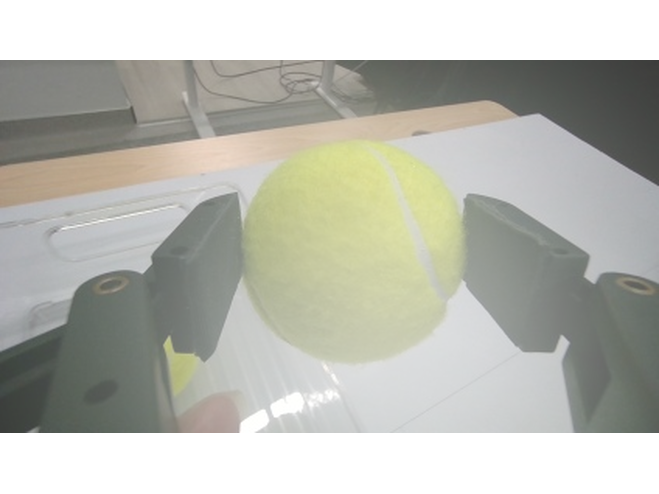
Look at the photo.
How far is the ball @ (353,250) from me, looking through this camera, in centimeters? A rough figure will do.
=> 7
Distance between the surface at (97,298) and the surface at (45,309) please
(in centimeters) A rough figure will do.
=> 24
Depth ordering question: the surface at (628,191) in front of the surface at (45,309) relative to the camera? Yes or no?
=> No.
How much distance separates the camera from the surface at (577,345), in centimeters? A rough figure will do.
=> 7
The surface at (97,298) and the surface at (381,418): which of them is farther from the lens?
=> surface at (381,418)
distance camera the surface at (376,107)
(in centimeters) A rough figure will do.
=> 206
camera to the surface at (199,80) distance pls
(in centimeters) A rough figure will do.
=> 196
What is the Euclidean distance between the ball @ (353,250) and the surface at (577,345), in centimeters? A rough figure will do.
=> 5
